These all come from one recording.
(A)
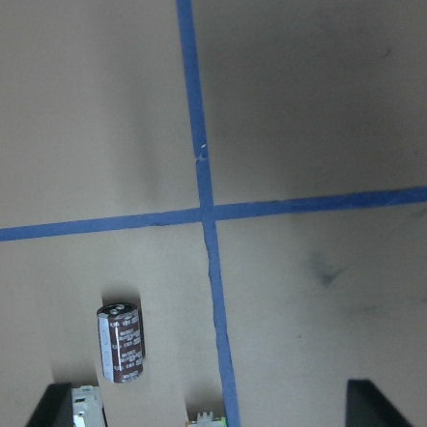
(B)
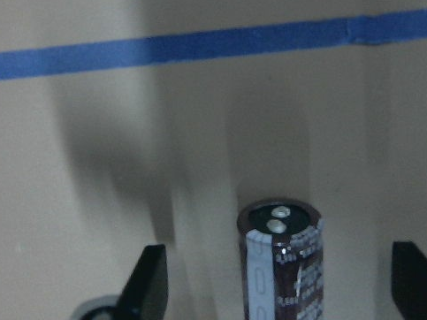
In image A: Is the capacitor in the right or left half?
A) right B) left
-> B
